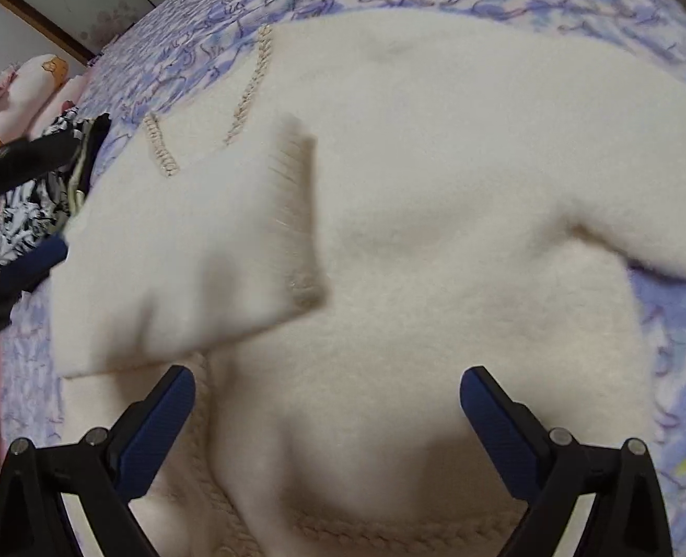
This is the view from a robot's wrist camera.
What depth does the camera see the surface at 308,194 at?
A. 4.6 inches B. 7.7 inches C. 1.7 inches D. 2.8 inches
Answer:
B.
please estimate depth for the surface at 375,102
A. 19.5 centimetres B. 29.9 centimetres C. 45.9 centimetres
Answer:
A.
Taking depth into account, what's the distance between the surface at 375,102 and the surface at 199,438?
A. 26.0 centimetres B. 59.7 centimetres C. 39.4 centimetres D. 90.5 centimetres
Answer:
A.
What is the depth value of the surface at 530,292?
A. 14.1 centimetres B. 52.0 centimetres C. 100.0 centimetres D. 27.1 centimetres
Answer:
A.
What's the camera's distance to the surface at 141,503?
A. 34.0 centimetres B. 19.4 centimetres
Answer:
B.
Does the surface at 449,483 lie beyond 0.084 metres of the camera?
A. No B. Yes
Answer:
B.
